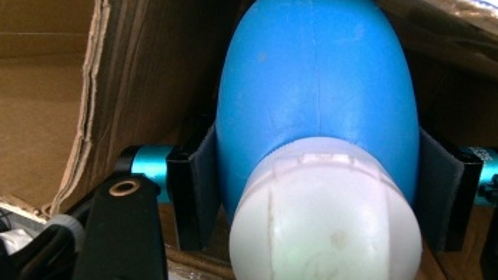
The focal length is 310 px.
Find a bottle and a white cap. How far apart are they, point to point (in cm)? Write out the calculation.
Bottle: pixel (317, 127), depth ≈ 7.2 cm
White cap: pixel (326, 237), depth ≈ 5.3 cm
Offset across the image ≈ 1.9 cm
Depth offset = 7.2 - 5.3 = 1.9 cm
Total distance = √(offset across the image² + depth offset²) = √(1.9² + 1.9²) = 2.7 cm
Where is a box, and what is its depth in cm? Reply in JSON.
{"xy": [99, 77], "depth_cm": 7.6}
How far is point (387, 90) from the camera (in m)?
0.078
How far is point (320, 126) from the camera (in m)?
0.072
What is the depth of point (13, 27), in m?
0.163
